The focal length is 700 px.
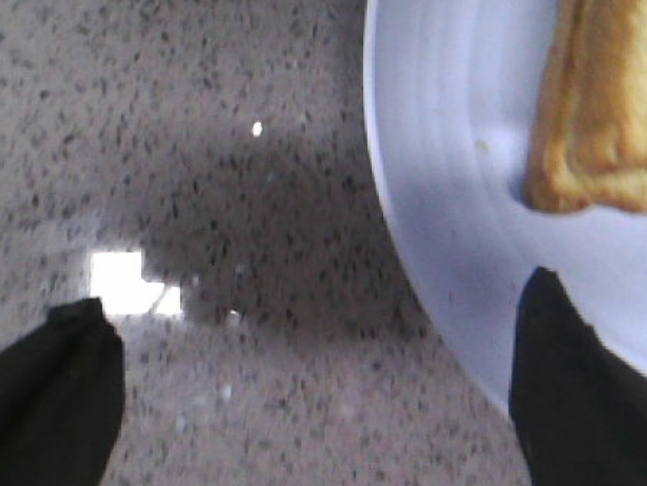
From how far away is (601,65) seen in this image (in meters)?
0.132

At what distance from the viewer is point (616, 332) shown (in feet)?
0.648

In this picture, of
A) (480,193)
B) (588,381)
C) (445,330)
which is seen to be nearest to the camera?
(588,381)

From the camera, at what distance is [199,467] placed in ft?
0.670

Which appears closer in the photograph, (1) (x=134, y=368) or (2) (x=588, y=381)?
(2) (x=588, y=381)

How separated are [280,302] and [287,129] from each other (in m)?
0.048

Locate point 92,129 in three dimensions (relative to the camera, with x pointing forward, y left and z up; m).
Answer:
(0.193, 0.063, 0.031)

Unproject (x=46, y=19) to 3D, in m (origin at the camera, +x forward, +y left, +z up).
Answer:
(0.190, 0.075, 0.060)

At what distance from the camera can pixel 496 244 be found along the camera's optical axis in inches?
7.67

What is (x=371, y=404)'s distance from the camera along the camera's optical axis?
20.3 centimetres

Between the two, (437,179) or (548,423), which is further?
(437,179)

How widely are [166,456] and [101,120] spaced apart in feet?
0.312

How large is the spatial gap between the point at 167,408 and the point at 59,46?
0.104 m

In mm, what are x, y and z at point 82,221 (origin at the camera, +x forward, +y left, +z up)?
(196, 66, 6)

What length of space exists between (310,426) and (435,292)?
60mm

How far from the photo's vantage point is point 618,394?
85 mm

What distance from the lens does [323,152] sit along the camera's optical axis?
19.4 centimetres

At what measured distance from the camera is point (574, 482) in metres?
0.095

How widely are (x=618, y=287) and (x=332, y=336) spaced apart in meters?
0.081

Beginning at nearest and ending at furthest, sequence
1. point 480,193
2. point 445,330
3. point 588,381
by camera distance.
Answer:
point 588,381 < point 445,330 < point 480,193

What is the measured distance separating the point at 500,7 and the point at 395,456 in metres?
0.127

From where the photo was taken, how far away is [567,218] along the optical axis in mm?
193
